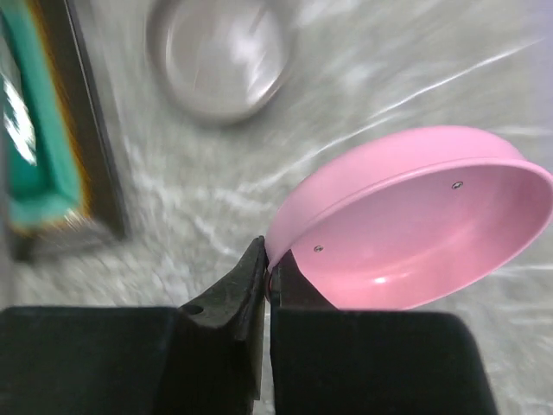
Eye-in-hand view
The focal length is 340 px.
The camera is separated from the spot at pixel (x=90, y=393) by 29 mm.
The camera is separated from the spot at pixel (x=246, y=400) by 78 mm.
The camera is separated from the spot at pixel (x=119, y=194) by 270 mm.
